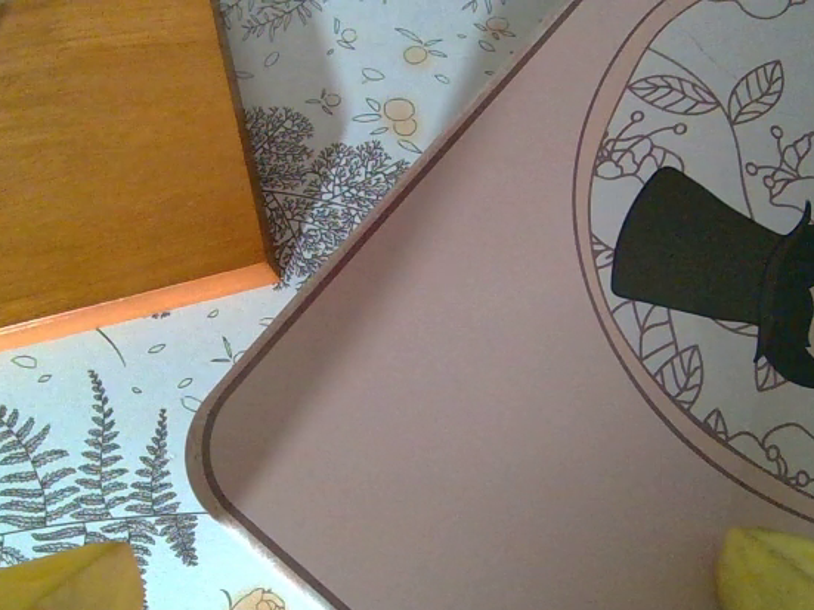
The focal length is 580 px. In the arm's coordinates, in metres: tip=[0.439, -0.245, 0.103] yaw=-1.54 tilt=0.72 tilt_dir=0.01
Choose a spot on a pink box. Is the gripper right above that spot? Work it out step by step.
Pink box: pixel (528, 443)
Where the gripper would land: (425, 565)
Offset right in the picture ≈ 0.018 m
Offset up in the picture ≈ 0.019 m
Picture right, in the arm's axes = (cos(yaw), sin(yaw)) = (cos(-1.54), sin(-1.54)) = (0.031, -1.000)
Picture up, in the arm's axes = (-sin(yaw), cos(yaw)) = (1.000, 0.031)
Move = offset right × picture right + offset up × picture up = 0.018 × (0.031, -1.000) + 0.019 × (1.000, 0.031) = (0.020, -0.017) m
New position = tip + move = (0.439, -0.245) + (0.020, -0.017) = (0.459, -0.262) m
Length of the move = √(0.020² + (-0.017)²) = 0.026 m
Lined up (within 0.02 m)? 0.026 ≥ 0.02, so no
